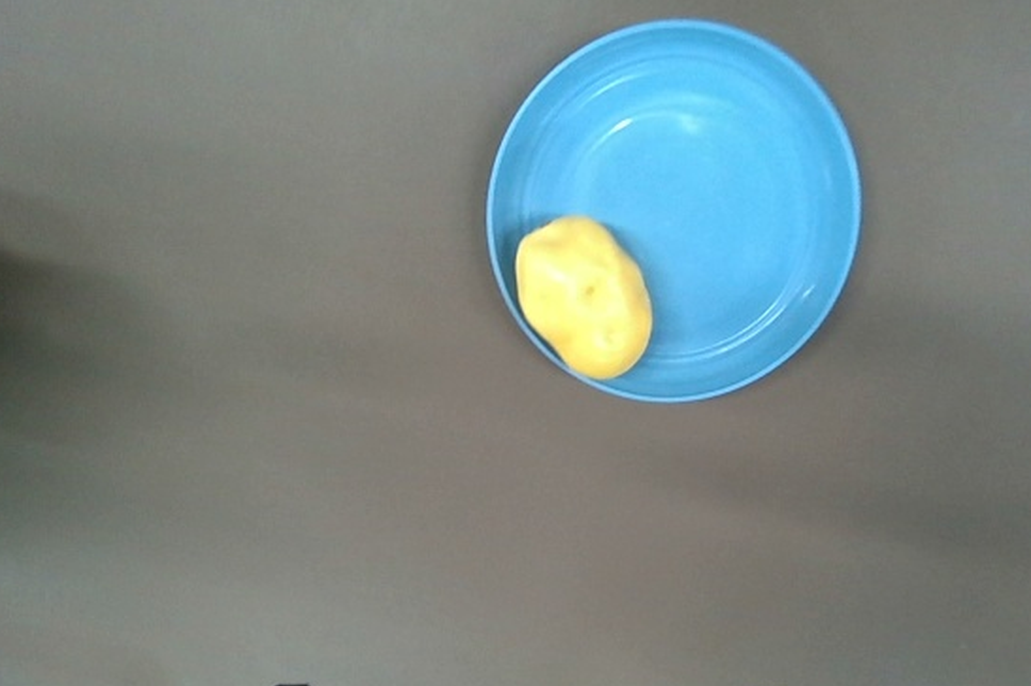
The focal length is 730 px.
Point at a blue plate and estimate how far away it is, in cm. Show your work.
Pixel: (679, 130)
Endpoints: (543, 80), (804, 341)
Apparent size = sqrt((804 - 543)**2 + (341 - 80)**2) = 369 px
Physical size ~ 19.9 cm
Depth = focal length * physical size / apparent size = 730 * 19.9 / 369 = 39.4 cm
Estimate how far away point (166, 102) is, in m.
0.419
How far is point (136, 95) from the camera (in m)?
0.419
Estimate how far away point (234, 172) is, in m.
0.431
